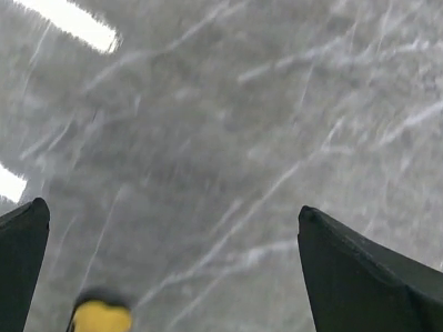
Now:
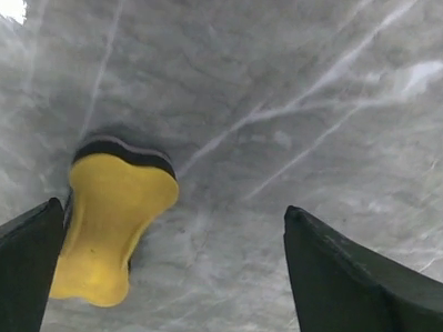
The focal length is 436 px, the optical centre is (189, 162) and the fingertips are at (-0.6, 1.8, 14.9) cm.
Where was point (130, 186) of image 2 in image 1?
[105, 321]
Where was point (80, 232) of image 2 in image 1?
out of view
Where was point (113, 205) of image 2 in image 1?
out of view
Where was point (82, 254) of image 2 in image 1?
out of view
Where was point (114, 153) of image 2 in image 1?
[99, 301]
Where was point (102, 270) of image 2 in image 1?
out of view
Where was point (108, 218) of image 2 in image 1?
out of view
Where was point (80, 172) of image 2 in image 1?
[80, 313]
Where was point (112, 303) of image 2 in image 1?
out of view
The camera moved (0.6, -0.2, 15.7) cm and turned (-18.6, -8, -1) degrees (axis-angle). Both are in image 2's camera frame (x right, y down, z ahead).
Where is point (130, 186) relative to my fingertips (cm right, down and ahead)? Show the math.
Same point in image 1: (105, 321)
Lens distortion: small
Corrected for the turn = (105, 321) rotated by (18.6, 8, 1) degrees = (169, 171)
Shift in x = 169 - 130 = 39 px
Pixels from centre = 169 - 189 = -20 px
Depth = (focal length * move right - pixels from centre * move ahead) / shift = (436 * 0.6 - (-20) * 15.7) / 39 = (261.6 - (-314)) / 39 = 575.6 / 39 = 14.8 cm
Right of the camera = (x - centre x) * depth / focal length = (130 - 189) * 14.8 / 436 = -2.0 cm
Down from the camera = (y - centre y) * depth / focal length = (186 - 162) * 14.8 / 436 = 0.8 cm
From the fingertips = (right, down, depth) - fingertips = (-2.0, 0.8, 14.8) - (-0.6, 1.8, 14.9) = (-1.4, -1.0, -0.1) cm
Is that point where the fingertips would close? maybe
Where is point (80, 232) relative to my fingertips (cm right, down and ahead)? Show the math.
Same point in image 1: out of view, so can't triangulate
Depth by eye ~ 16.1 cm
Right of the camera = (x - centre x) * depth / focal length = (80 - 189) * 16.1 / 436 = -4.0 cm
Down from the camera = (y - centre y) * depth / focal length = (232 - 162) * 16.1 / 436 = 2.6 cm
From the fingertips = (right, down, depth) - fingertips = (-4.0, 2.6, 16.1) - (-0.6, 1.8, 14.9) = (-3.4, 0.8, 1.2) cm
Is that point where the fingertips would close? maybe
